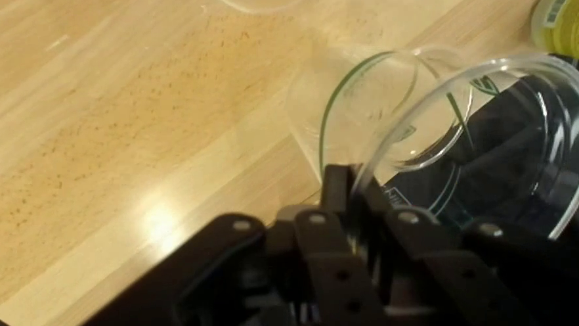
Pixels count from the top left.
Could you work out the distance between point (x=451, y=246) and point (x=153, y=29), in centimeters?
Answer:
30
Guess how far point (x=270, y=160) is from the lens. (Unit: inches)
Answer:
18
